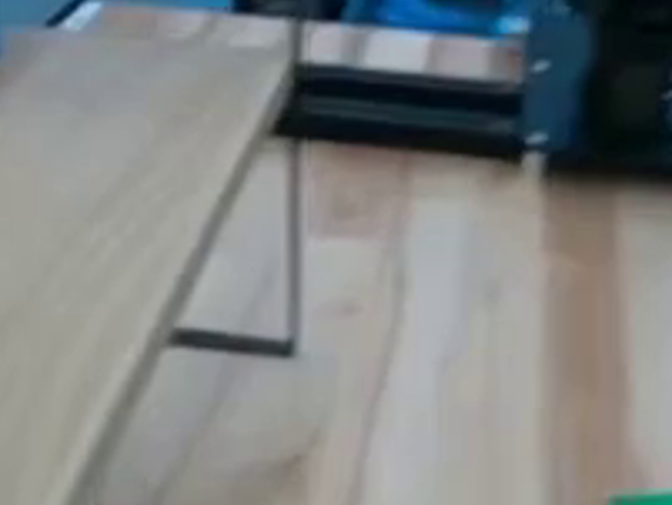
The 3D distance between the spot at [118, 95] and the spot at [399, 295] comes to 211 millimetres.
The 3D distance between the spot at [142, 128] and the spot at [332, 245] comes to 234 millimetres.
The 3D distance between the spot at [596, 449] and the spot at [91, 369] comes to 270 millimetres.
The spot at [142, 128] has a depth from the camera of 376 millimetres.
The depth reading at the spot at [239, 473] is 446 millimetres.
